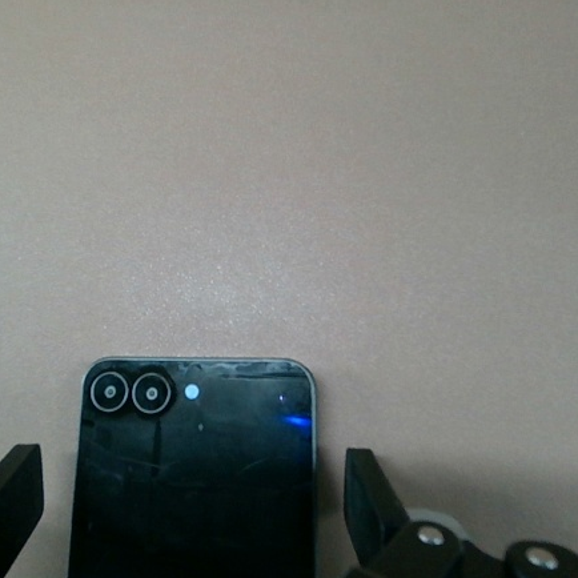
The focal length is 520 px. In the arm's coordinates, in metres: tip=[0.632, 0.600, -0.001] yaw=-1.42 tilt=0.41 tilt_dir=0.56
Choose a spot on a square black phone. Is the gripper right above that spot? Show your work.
Square black phone: at (196, 486)
Spot straight below the gripper: (198, 461)
Offset right in the image ~ 0.001 m
Offset up in the image ~ -0.007 m
Image right, in the arm's axes = (cos(yaw), sin(yaw)) = (cos(-1.42), sin(-1.42)) = (0.150, -0.989)
Image up, in the arm's axes = (-sin(yaw), cos(yaw)) = (0.989, 0.150)
Move = offset right * image right + offset up * image up = 0.001 * (0.150, -0.989) + (-0.007) * (0.989, 0.150) = (-0.007, -0.002) m
Goal = tip + move = (0.632, 0.600) + (-0.007, -0.002) = (0.625, 0.598) m
Distance to move = sqrt((-0.007)**2 + (-0.002)**2) = 0.007 m
Lined up (within 0.02 m)? 0.007 < 0.02, so yes
